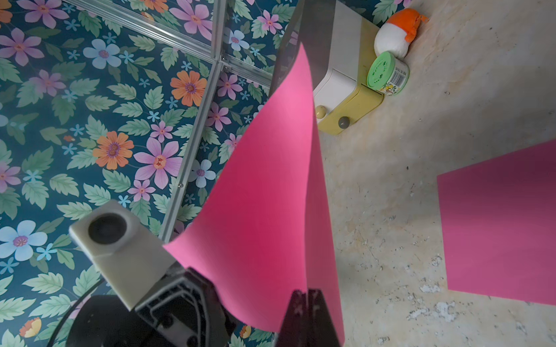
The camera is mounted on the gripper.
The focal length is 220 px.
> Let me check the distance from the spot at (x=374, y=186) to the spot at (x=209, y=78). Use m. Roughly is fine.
0.61 metres.
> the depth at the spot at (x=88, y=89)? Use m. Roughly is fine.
0.66 metres.
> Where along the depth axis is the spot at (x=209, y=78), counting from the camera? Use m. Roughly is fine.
0.75 metres.
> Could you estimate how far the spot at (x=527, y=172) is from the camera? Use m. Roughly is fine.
0.21 metres.
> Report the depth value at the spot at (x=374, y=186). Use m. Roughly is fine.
0.43 metres.
